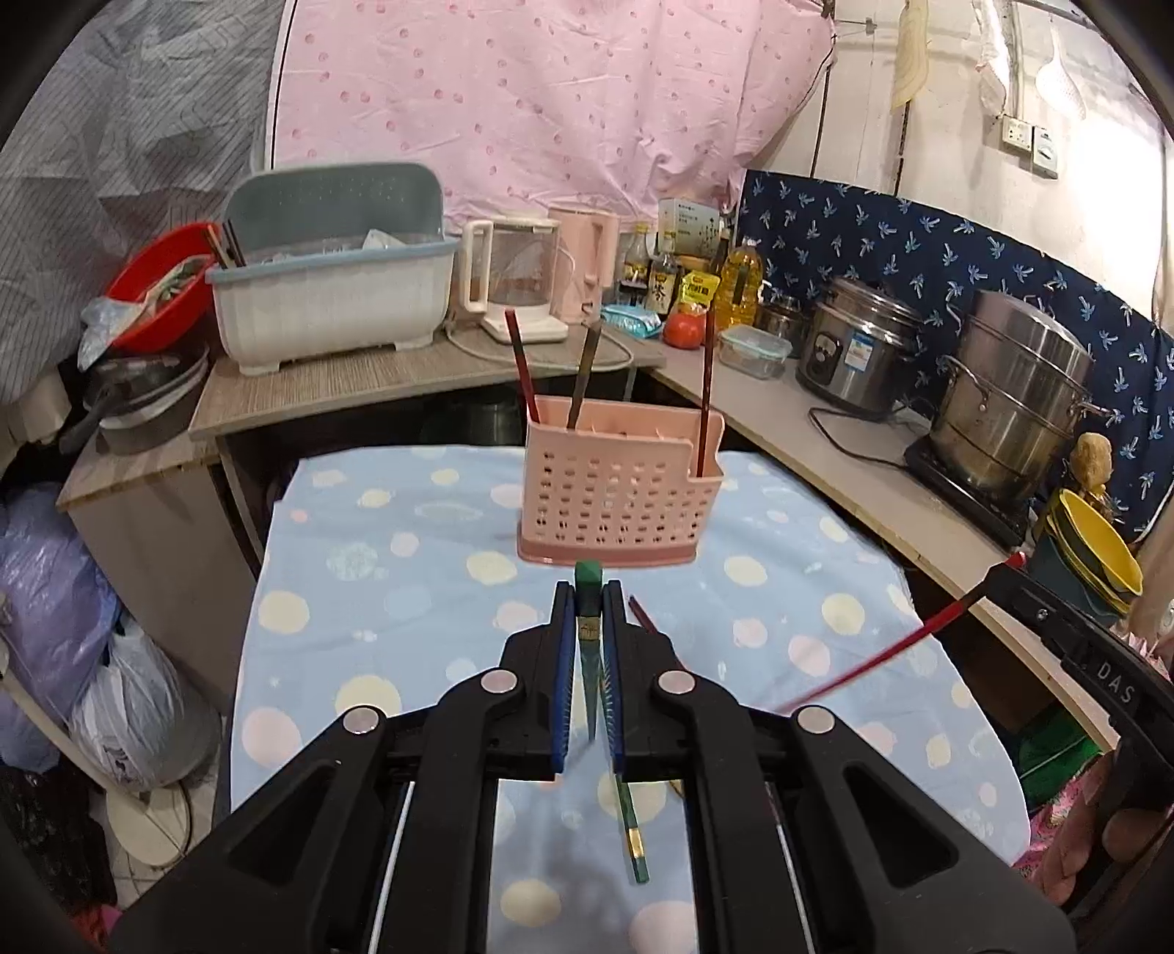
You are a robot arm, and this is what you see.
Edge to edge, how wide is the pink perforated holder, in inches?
about 7.1 inches
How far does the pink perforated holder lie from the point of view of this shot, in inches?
about 15.6 inches
